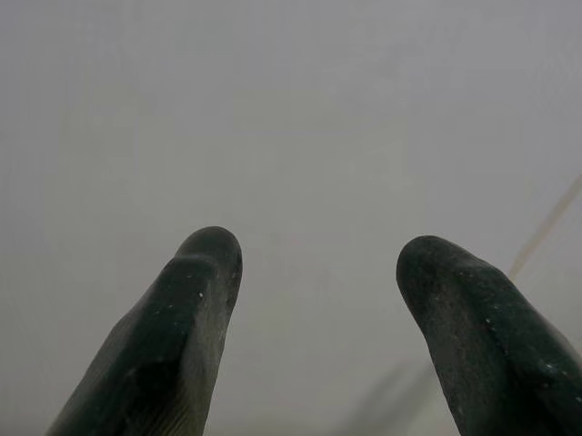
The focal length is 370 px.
Question: From the camera's point of view, which is nearer: pixel (318, 350) or pixel (543, 203)?
Answer: It's pixel (543, 203).

Question: How far away does pixel (340, 238) sit from the point where this was shot (centimeters)?
Answer: About 23.3 centimeters from the camera.

Question: in the picture how much farther away pixel (114, 211) is than pixel (224, 309)
Use centimeters.
Answer: It's 12.5 centimeters deeper.

Question: how far between pixel (94, 213) and pixel (114, 211)
Use centimeters.
Answer: Somewhere around 1.2 centimeters.

